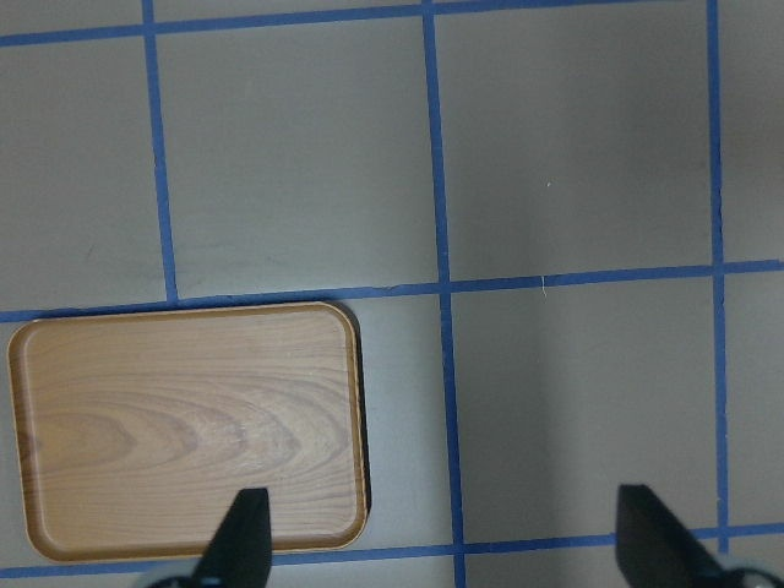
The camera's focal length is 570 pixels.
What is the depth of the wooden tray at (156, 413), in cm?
51.7
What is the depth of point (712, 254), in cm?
50.1
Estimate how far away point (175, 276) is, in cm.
50.5
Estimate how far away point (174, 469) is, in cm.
51.5
